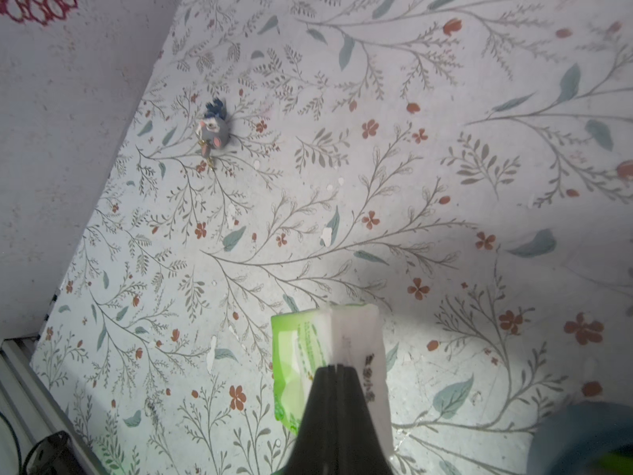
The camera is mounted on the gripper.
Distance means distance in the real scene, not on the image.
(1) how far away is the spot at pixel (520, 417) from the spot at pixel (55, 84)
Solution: 66.5 centimetres.
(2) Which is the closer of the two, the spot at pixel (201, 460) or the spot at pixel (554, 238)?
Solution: The spot at pixel (554, 238).
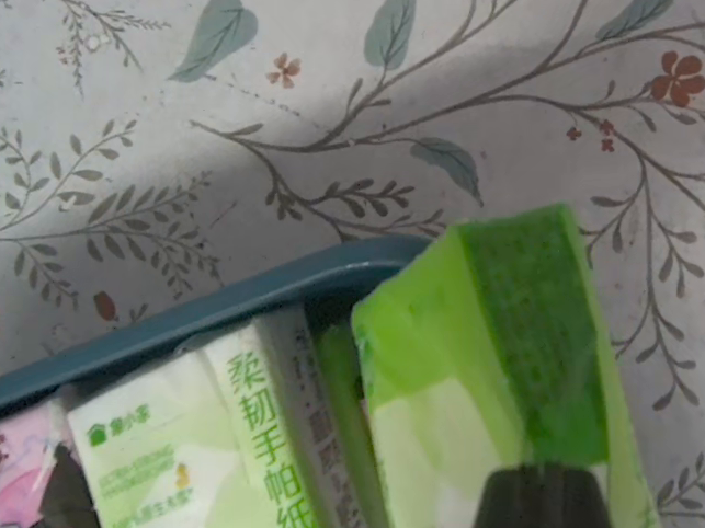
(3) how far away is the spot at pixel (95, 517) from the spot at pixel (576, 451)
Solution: 14.9 centimetres.
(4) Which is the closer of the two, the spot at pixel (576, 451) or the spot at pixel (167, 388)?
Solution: The spot at pixel (576, 451).
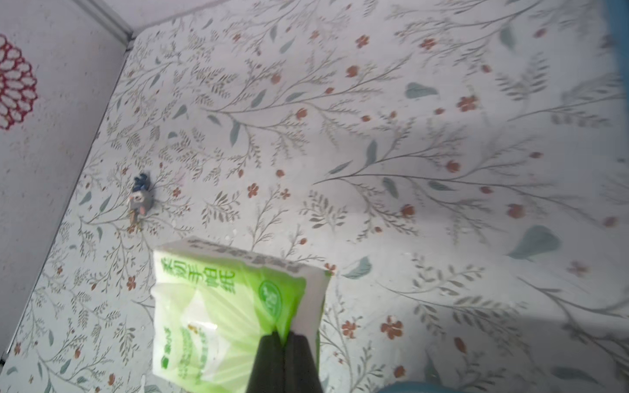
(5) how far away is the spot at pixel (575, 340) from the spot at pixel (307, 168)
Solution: 24.3 centimetres.
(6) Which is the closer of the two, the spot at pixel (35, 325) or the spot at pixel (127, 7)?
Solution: The spot at pixel (35, 325).
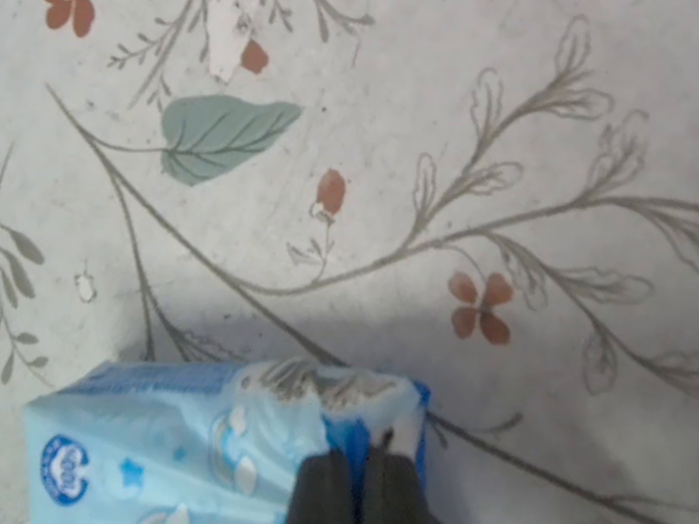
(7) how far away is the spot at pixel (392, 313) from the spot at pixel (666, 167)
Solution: 5.2 centimetres.
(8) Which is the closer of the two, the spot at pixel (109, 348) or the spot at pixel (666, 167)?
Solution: The spot at pixel (666, 167).
